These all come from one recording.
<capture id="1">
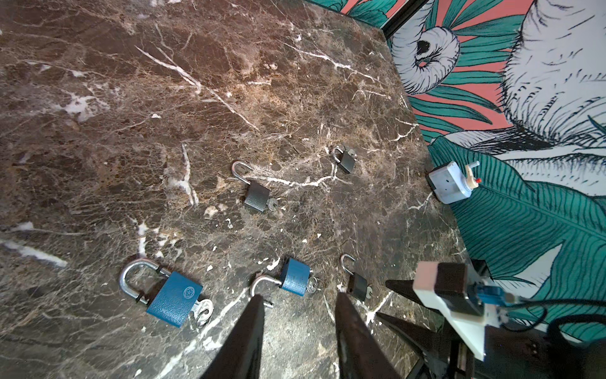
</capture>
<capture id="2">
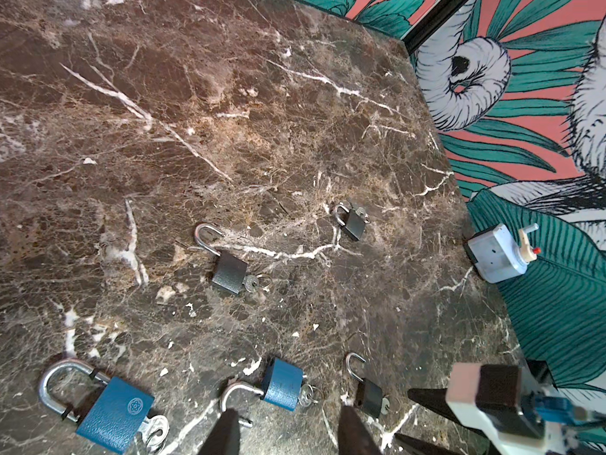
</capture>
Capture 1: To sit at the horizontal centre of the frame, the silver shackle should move right.
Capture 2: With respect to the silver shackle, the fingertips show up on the right side of the frame.
